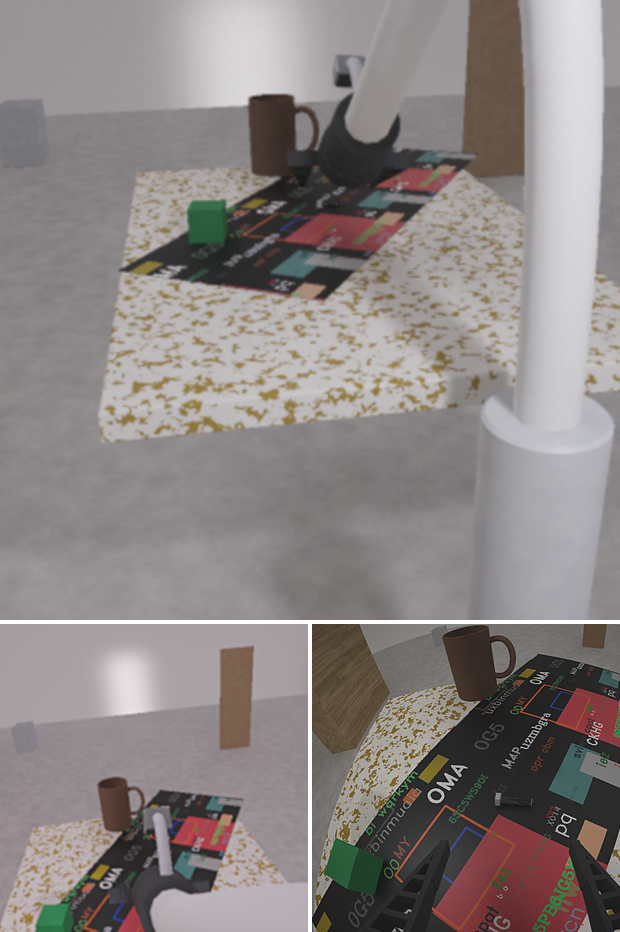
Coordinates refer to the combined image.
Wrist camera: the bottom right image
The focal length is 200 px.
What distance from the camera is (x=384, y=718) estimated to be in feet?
1.206

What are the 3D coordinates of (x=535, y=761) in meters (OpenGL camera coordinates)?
(0.079, 0.019, -0.217)

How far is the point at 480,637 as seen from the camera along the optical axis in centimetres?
23.2

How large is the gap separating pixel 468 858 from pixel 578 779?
0.462ft

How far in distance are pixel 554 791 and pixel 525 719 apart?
121mm

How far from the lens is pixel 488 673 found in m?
0.282

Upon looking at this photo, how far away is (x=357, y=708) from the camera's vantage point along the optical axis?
1488 mm

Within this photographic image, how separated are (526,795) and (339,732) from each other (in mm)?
1622

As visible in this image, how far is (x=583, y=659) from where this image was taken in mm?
1552

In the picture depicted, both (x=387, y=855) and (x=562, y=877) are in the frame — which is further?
(x=387, y=855)

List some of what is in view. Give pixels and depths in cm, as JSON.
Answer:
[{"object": "block", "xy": [354, 867], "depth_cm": 15.5}, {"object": "mug", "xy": [475, 661], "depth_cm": 25.8}, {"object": "bolt", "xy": [511, 800], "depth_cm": 18.8}]

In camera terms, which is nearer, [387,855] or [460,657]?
[387,855]

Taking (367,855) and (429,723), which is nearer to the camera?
(367,855)

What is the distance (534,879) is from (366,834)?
0.196 m

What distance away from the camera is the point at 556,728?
0.238 m

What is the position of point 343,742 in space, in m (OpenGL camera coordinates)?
(-1.032, 0.286, -1.442)

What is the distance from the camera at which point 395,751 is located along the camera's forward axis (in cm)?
29.3

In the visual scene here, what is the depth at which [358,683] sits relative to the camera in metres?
1.459
